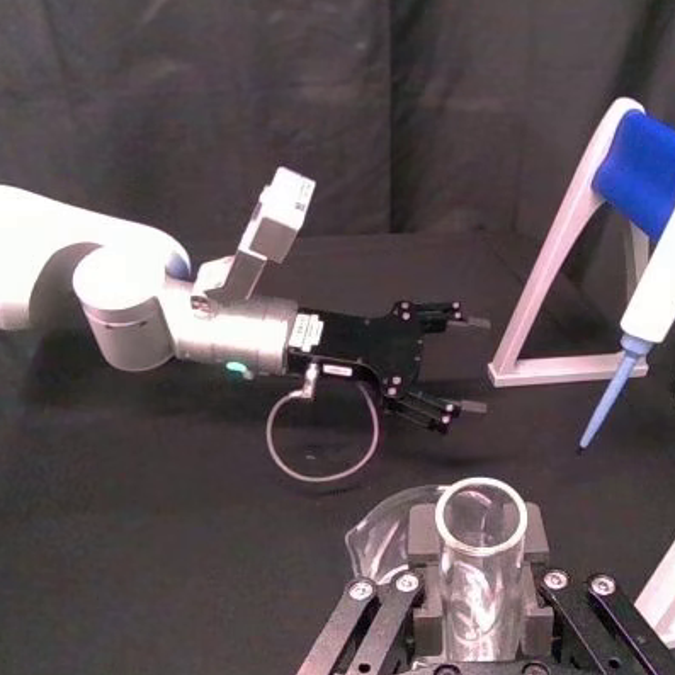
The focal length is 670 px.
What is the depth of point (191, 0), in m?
0.738
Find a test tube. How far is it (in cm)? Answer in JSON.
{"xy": [495, 628], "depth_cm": 16.1}
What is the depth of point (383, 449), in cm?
56.5
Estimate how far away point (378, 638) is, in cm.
14.6
